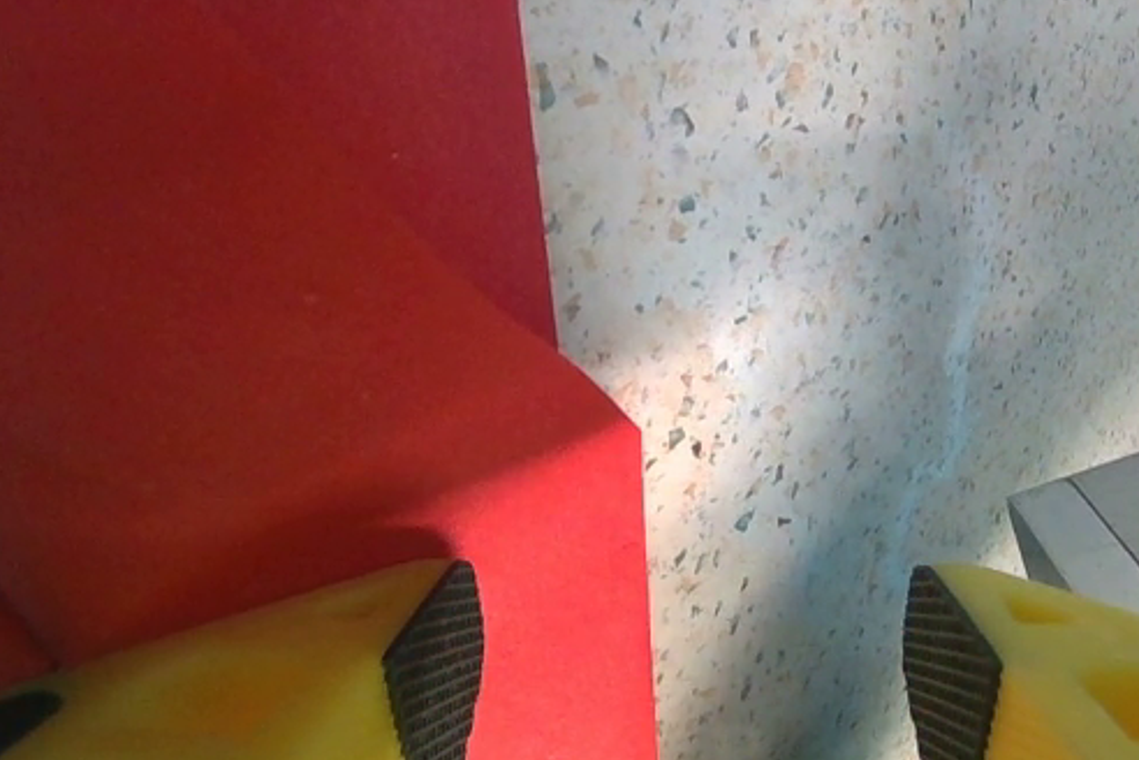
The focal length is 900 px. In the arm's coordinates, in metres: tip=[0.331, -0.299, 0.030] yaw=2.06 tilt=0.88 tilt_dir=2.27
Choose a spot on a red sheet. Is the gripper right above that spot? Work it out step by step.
Red sheet: pixel (223, 388)
Going straight down, the gripper lands at: (572, 537)
Error right in the picture ~ -0.035 m
Error up in the picture ~ 0.031 m
Picture right, in the arm's axes = (cos(yaw), sin(yaw)) = (cos(2.06), sin(2.06)) = (-0.470, 0.883)
Picture up, in the arm's axes = (-sin(yaw), cos(yaw)) = (-0.883, -0.470)
Move = error right * picture right + error up * picture up = -0.035 * (-0.470, 0.883) + 0.031 * (-0.883, -0.470) = (-0.011, -0.045) m
Target = tip + move = (0.331, -0.299) + (-0.011, -0.045) = (0.320, -0.344) m
Length of the move = sqrt((-0.011)**2 + (-0.045)**2) = 0.046 m
Lined up (within 0.02 m)? 0.046 >= 0.02, so no
